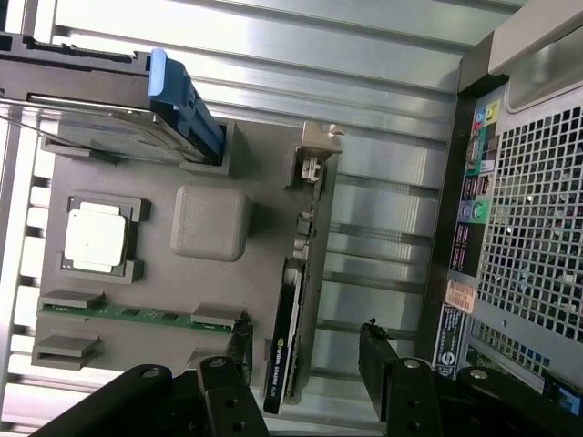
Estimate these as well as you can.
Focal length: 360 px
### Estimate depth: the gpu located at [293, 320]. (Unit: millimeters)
approx. 209 millimeters

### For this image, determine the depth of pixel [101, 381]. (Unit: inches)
approx. 11.3 inches

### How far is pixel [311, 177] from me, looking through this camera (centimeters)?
approx. 20.4 centimeters

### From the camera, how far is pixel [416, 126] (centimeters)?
approx. 29.1 centimeters

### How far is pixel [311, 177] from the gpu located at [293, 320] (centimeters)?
approx. 8.3 centimeters

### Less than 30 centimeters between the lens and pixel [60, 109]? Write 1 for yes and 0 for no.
1

